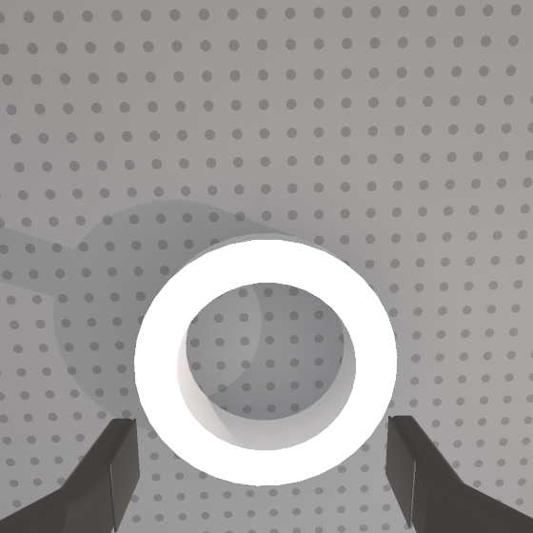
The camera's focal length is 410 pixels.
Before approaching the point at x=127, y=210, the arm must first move 6.0 centimetres left and 7.0 centimetres up.
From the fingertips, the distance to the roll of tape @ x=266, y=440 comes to 6.2 centimetres.
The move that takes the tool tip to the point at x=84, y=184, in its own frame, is 7.8 centimetres left, 8.2 centimetres up and 6.8 centimetres forward.
